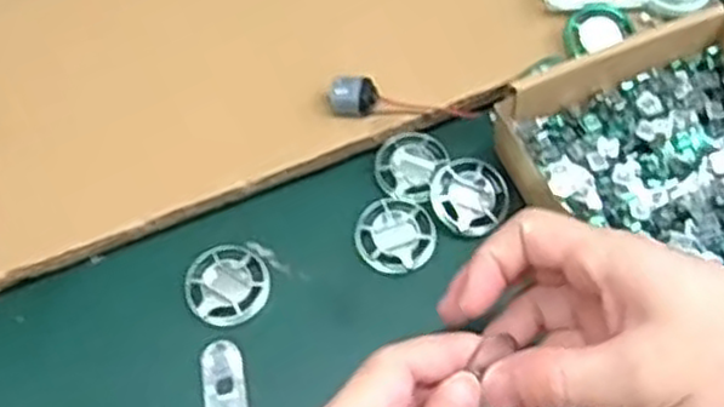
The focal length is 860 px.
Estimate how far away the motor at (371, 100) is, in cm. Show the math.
Edges: (330, 110), (478, 111)
Actual span ≈ 7.9 cm
Apparent span = √((478 − 330)² + (111 − 110)²) = 148 px
Distance = focal length × actual span ÷ apparent span = 860 × 7.9 ÷ 148 = 45.9 cm
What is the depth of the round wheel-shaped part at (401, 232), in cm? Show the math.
Edges: (353, 235), (437, 235)
Actual span ≈ 4.3 cm
Apparent span = 437 − 353 = 84 px
Distance = focal length × actual span ÷ apparent span = 860 × 4.3 ÷ 84 = 44.0 cm
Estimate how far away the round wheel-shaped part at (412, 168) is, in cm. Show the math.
Edges: (373, 160), (449, 160)
Actual span ≈ 4.0 cm
Apparent span = 449 − 373 = 76 px
Distance = focal length × actual span ÷ apparent span = 860 × 4.0 ÷ 76 = 45.3 cm
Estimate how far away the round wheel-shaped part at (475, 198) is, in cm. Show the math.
Edges: (429, 198), (511, 198)
Actual span ≈ 4.2 cm
Apparent span = 511 − 429 = 82 px
Distance = focal length × actual span ÷ apparent span = 860 × 4.2 ÷ 82 = 44.0 cm
